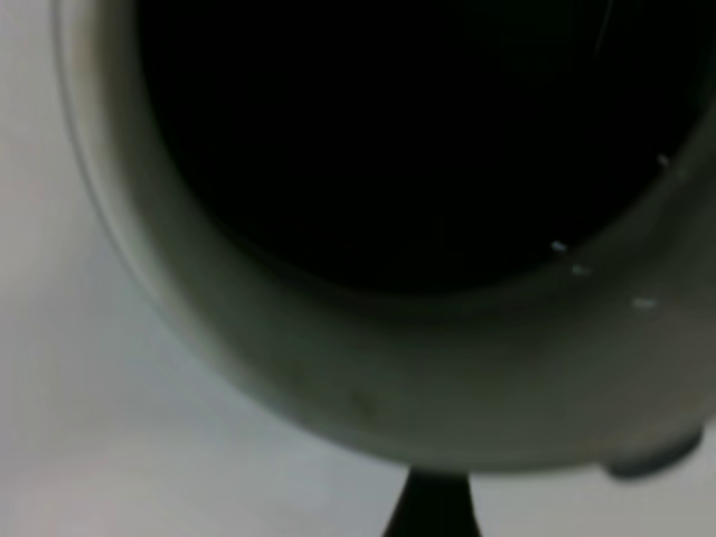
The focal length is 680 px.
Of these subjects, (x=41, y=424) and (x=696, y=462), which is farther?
(x=696, y=462)

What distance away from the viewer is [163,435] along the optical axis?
20.3 centimetres

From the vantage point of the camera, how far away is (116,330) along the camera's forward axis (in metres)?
0.183

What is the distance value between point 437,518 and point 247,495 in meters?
0.144

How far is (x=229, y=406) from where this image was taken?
7.96 inches

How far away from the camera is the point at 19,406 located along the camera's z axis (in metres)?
0.189

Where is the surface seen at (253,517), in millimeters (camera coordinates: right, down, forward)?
(-33, 80, 226)

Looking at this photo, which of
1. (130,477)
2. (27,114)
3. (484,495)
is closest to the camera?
(27,114)

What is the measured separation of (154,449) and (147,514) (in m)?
0.027

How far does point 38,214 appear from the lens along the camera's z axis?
0.540 ft

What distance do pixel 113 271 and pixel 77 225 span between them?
0.015 metres

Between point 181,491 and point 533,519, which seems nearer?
point 181,491

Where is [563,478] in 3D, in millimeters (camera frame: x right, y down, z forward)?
(75, 73, 244)

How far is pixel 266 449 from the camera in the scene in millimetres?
213

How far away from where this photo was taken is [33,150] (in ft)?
0.516

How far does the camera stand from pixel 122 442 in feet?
0.661

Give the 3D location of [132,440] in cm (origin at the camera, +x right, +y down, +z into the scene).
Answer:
(-6.4, 4.9, 20.2)

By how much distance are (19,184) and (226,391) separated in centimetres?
7.9

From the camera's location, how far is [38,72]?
0.149 metres

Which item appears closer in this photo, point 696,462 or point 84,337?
point 84,337

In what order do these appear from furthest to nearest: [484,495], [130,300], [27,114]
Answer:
[484,495], [130,300], [27,114]

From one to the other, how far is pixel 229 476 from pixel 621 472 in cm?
14.0
